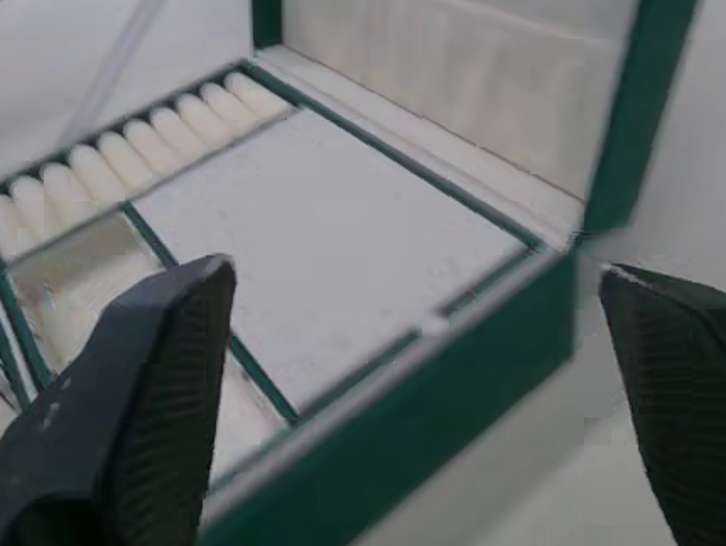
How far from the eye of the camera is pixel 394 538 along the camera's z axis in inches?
8.32

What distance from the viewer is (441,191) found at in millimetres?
238

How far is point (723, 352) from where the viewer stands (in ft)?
0.231

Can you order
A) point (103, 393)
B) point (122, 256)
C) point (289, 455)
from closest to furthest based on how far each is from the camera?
point (103, 393)
point (289, 455)
point (122, 256)

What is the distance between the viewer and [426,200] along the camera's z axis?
235 millimetres

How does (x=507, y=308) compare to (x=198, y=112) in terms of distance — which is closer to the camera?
(x=507, y=308)

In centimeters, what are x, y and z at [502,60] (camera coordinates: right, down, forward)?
(4.9, -7.5, 22.7)

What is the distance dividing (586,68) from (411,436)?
0.409 feet

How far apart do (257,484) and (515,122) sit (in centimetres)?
14.7

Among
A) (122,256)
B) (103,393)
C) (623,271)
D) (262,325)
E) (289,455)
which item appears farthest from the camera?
(122,256)

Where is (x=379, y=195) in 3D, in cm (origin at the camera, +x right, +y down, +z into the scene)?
(0.6, -2.9, 24.3)

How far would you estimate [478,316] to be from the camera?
0.193m

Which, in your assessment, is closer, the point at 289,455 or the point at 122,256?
the point at 289,455

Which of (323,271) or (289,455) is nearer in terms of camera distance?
(289,455)

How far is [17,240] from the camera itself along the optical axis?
0.274 m

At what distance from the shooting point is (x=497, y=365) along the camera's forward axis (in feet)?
0.693

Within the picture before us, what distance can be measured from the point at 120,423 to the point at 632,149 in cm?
16.9

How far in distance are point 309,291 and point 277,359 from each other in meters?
0.027

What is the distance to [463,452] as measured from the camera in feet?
0.740

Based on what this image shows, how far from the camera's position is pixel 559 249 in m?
0.205

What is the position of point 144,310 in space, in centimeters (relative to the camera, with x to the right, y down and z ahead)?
(-2.5, 0.4, 7.6)

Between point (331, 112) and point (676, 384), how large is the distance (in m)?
0.229
